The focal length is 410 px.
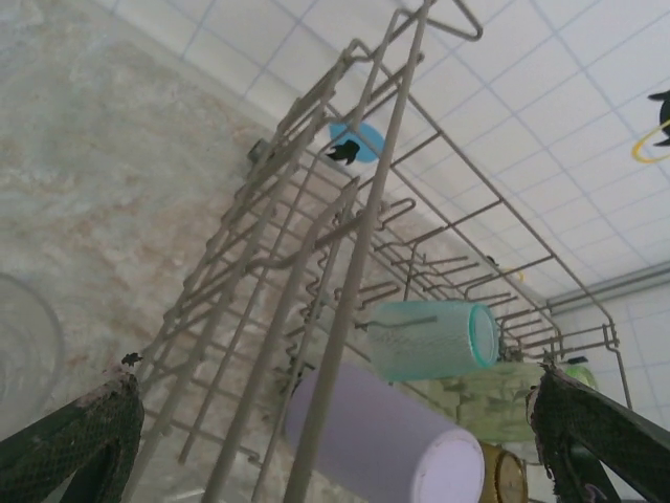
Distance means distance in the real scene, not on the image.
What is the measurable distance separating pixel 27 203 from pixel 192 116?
181mm

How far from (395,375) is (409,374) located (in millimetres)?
19

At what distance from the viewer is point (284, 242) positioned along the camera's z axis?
0.434 metres

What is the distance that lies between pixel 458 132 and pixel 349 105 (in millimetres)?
149

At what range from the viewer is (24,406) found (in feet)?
0.805

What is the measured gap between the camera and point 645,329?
77.3 centimetres

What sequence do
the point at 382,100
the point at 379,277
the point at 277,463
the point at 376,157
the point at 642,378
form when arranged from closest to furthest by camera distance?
1. the point at 277,463
2. the point at 382,100
3. the point at 379,277
4. the point at 376,157
5. the point at 642,378

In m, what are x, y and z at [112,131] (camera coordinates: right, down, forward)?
(-0.192, -0.106, 0.354)

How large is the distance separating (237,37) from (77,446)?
1.509 ft

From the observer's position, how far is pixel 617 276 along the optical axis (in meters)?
0.818

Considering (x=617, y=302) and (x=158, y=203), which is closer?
(x=158, y=203)

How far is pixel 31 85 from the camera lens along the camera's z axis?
0.322 meters

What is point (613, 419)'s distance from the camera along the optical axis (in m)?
0.070

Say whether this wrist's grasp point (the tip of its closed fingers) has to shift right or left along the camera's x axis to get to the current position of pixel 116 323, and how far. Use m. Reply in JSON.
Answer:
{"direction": "left", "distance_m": 0.159}

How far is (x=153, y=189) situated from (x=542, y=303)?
2.709ft

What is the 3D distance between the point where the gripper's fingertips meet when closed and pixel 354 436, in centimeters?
17.9

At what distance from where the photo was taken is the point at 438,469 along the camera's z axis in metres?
0.226

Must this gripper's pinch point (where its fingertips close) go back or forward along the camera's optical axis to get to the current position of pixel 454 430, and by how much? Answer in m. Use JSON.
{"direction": "forward", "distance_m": 0.143}

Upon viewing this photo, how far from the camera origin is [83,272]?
0.967 ft

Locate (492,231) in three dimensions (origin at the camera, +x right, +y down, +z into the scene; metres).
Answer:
(0.277, -0.039, 0.714)

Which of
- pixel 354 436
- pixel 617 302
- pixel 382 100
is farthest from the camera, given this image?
pixel 617 302

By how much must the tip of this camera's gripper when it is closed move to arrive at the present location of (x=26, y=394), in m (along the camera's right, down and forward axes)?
(-0.189, 0.053, 0.153)

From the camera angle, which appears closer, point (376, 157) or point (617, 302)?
point (376, 157)

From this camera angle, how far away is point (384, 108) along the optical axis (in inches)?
20.16

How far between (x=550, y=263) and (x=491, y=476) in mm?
588

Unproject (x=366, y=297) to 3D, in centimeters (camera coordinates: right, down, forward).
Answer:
(3.9, 5.2, 48.8)

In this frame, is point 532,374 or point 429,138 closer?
point 532,374
